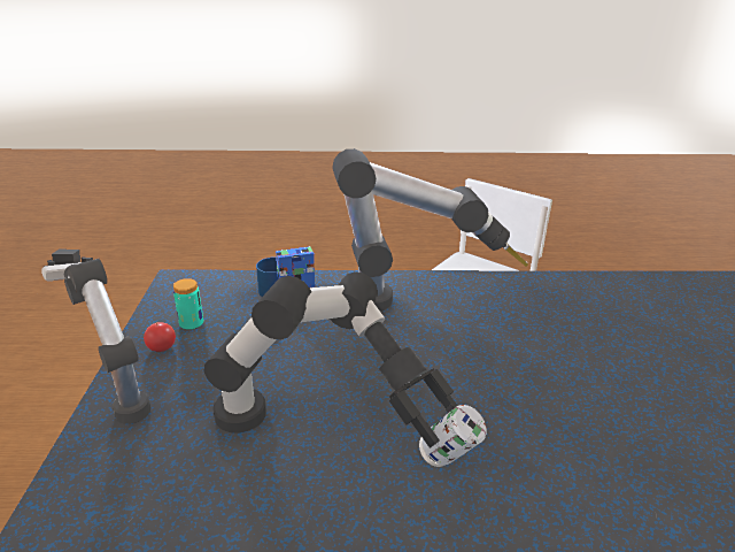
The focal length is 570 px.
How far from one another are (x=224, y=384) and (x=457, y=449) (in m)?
0.463

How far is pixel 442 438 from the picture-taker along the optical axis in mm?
1018

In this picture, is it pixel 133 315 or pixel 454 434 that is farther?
pixel 133 315

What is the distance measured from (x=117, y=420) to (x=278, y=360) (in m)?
0.373

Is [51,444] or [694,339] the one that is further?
[51,444]

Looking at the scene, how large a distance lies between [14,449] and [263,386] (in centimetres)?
164.6

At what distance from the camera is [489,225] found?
1.543 metres

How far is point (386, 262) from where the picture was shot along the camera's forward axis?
4.923ft

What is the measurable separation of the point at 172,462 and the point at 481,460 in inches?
23.68

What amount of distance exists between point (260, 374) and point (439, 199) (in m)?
0.631

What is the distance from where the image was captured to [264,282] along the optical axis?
1588 mm

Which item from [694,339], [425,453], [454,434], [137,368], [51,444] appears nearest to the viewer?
[454,434]

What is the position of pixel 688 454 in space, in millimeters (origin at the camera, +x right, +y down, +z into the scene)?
(643, 358, 1133)

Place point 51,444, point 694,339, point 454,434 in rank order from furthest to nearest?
point 51,444
point 694,339
point 454,434

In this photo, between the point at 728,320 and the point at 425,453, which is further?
the point at 728,320

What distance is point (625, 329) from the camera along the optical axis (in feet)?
4.952

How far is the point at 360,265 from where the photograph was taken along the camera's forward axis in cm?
148.9

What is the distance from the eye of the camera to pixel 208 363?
1.096 m

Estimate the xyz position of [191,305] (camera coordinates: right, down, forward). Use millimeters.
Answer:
(-448, 74, 1439)

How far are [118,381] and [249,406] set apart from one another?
26.6cm

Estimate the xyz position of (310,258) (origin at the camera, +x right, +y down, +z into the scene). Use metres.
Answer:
(-0.151, -0.047, 1.503)

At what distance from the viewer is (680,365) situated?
1381mm

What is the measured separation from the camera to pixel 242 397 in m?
1.149
